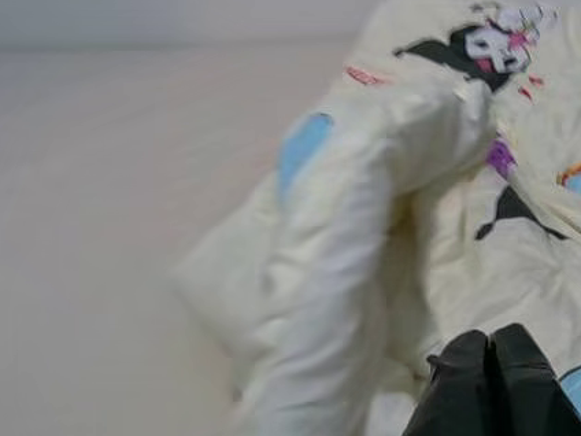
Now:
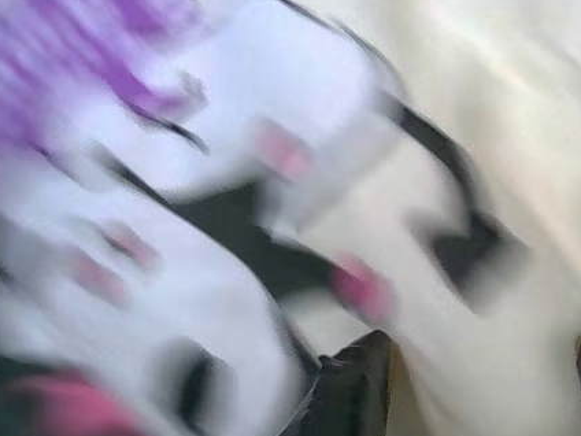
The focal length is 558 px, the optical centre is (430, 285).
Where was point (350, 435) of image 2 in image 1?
on the gripper
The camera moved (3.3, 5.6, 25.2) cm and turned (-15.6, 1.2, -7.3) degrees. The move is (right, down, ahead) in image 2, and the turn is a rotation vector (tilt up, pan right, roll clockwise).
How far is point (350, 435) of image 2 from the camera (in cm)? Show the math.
Same point in image 1: it moves with the camera, so can't triangulate
Depth by eye ≈ 7.4 cm
